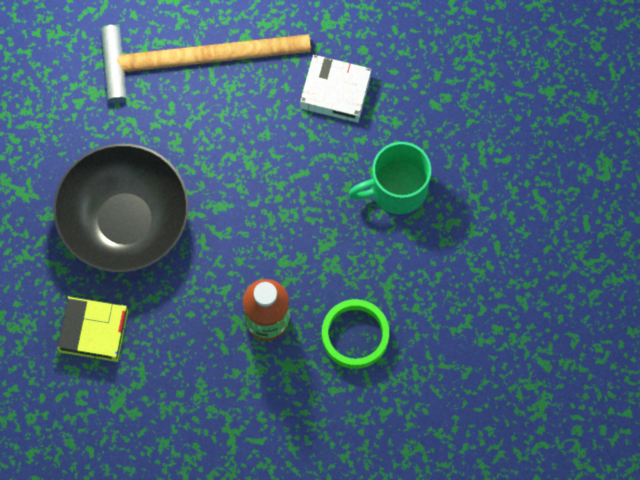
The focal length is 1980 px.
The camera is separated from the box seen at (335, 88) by 9.2 feet.
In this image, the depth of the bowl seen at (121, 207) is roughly 9.2 feet.
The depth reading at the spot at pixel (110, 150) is 9.1 feet.
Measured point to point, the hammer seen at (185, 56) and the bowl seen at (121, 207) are 0.8 feet apart.
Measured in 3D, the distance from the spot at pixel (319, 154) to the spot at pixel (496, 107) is 0.9 feet.
